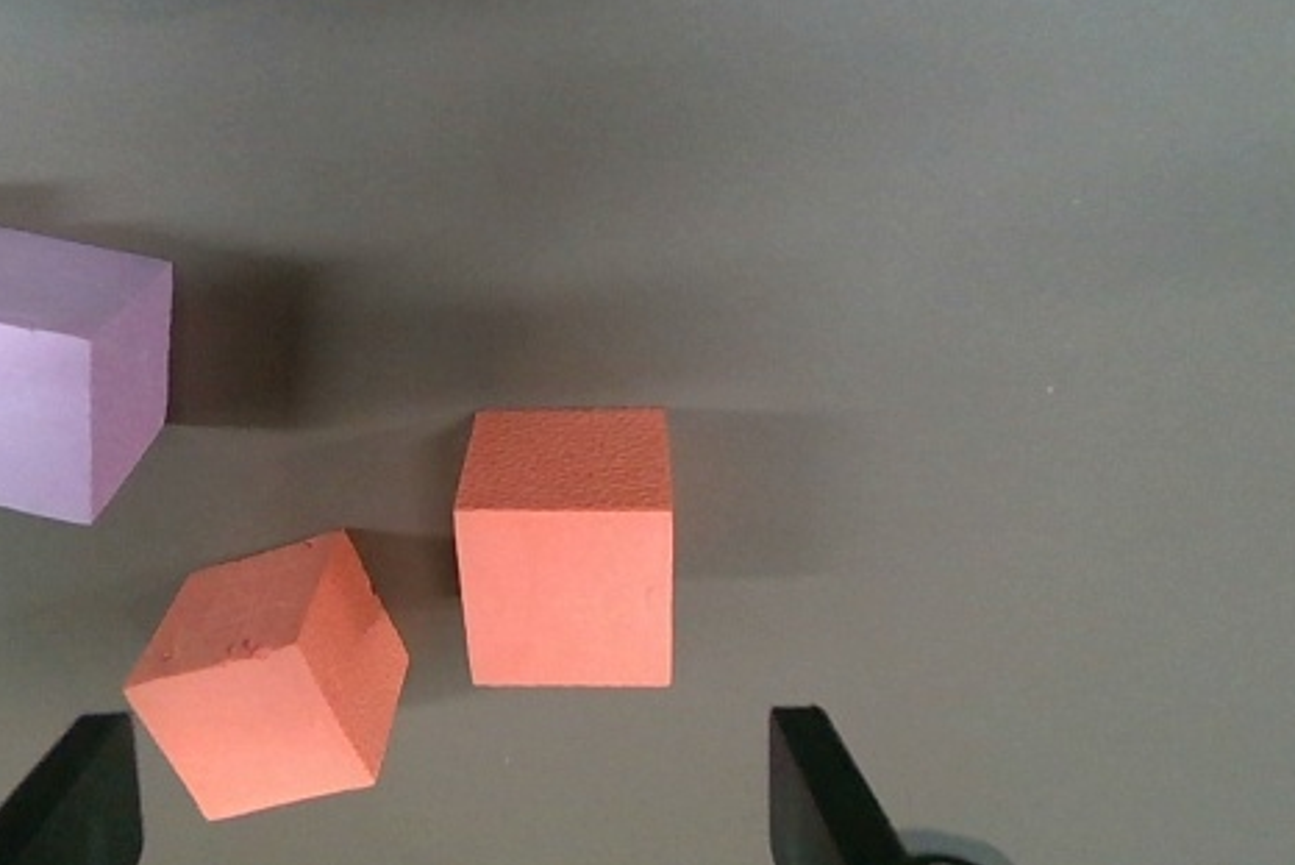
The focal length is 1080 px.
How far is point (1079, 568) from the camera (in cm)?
35.3
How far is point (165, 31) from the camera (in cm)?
30.3
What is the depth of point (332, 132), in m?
0.31
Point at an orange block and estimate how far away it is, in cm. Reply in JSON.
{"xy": [262, 688], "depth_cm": 32.3}
